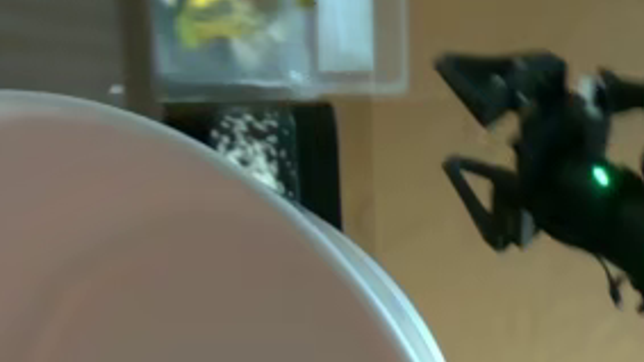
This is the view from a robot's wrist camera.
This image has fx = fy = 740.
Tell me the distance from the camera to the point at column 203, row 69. Approx. 21.7 in.
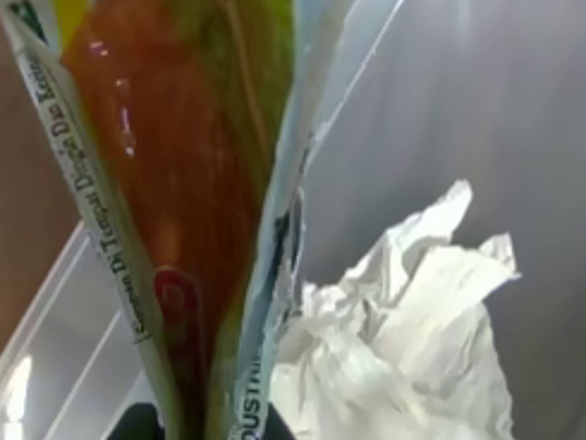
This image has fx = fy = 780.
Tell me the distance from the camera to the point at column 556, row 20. Approx. 11.3 in.
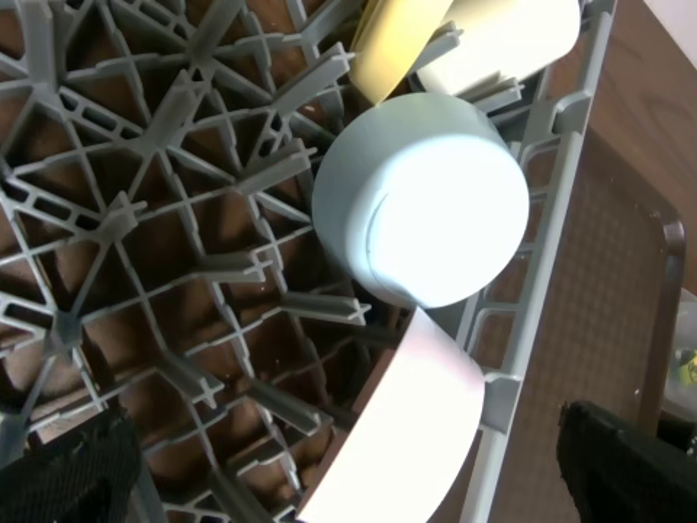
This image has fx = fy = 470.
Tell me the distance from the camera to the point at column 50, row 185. Approx. 8.9 in.
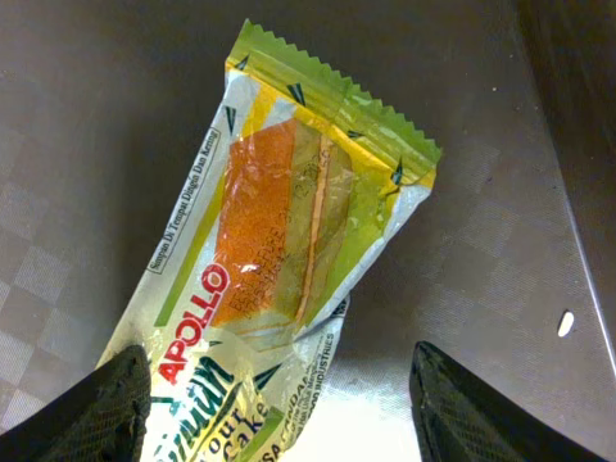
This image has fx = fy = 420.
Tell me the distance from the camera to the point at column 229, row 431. Approx. 3.6 in.
